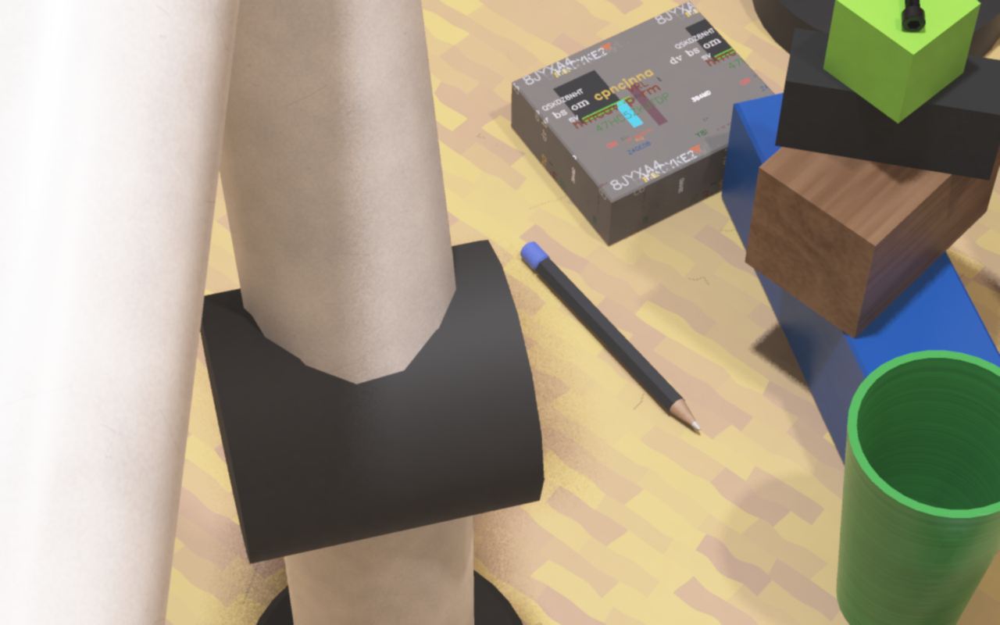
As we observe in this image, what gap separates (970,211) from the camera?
2.733 ft

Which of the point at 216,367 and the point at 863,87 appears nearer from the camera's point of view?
the point at 216,367

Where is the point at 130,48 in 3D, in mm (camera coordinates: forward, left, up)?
(400, 66, 47)

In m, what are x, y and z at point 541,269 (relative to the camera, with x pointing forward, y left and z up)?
(0.900, -0.016, 0.017)

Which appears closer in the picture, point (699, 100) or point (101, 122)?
point (101, 122)

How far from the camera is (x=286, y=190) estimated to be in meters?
0.567

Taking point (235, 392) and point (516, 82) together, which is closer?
point (235, 392)

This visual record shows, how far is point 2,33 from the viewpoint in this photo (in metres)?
0.397

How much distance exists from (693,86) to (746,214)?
0.208 feet

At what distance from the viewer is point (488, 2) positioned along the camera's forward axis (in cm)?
99.6

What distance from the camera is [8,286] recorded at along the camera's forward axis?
1.257 feet

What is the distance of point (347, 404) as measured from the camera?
1.944 ft

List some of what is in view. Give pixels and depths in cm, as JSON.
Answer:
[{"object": "cup", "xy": [930, 462], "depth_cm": 79.2}, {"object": "box", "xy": [637, 119], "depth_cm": 91.7}]

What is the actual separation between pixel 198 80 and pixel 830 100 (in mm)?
400

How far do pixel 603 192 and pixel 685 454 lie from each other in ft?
0.370

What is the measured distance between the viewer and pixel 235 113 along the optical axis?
562 mm

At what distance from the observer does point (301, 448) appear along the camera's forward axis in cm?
59.2

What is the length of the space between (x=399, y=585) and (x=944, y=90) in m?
0.262
